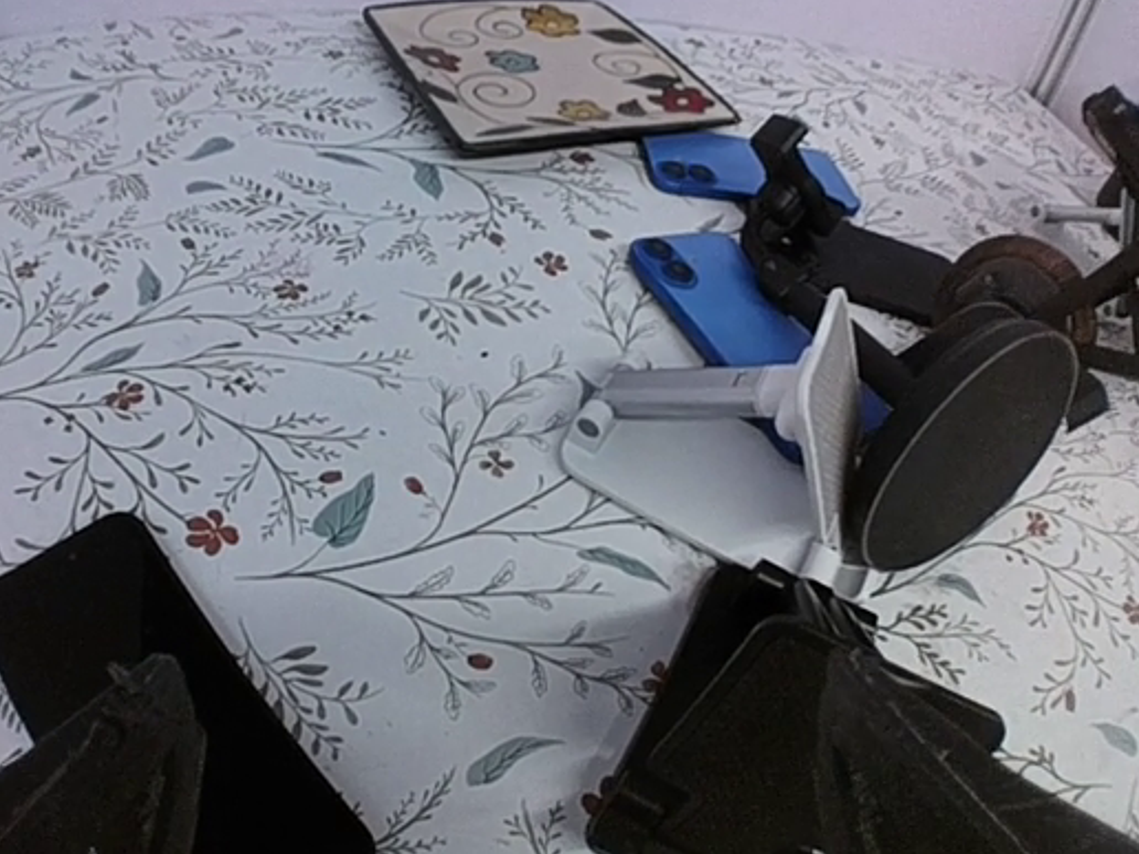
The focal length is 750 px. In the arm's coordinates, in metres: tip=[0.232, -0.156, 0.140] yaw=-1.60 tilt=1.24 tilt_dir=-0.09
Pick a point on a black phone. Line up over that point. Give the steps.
Black phone: at (98, 601)
Spot straight below the gripper: (435, 826)
Error right in the image ~ -0.115 m
Error up in the image ~ 0.057 m
Image right, in the arm's axes = (cos(yaw), sin(yaw)) = (cos(-1.60), sin(-1.60)) = (-0.029, -1.000)
Image up, in the arm's axes = (-sin(yaw), cos(yaw)) = (1.000, -0.029)
Move = error right * image right + error up * image up = -0.115 * (-0.029, -1.000) + 0.057 * (1.000, -0.029) = (0.060, 0.113) m
Target = tip + move = (0.232, -0.156) + (0.060, 0.113) = (0.292, -0.043) m
Distance to move = sqrt(0.060**2 + 0.113**2) = 0.128 m
Lined up before moving (within 0.02 m)? 0.128 >= 0.02, so no
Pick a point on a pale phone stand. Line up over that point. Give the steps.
Pale phone stand: at (661, 442)
Spot straight below the gripper: (435, 826)
Error right in the image ~ 0.083 m
Error up in the image ~ 0.147 m
Image right, in the arm's axes = (cos(yaw), sin(yaw)) = (cos(-1.60), sin(-1.60)) = (-0.029, -1.000)
Image up, in the arm's axes = (-sin(yaw), cos(yaw)) = (1.000, -0.029)
Move = error right * image right + error up * image up = 0.083 * (-0.029, -1.000) + 0.147 * (1.000, -0.029) = (0.145, -0.087) m
Target = tip + move = (0.232, -0.156) + (0.145, -0.087) = (0.377, -0.243) m
Distance to move = sqrt(0.145**2 + (-0.087)**2) = 0.169 m
Lined up before moving (within 0.02 m)? 0.169 >= 0.02, so no
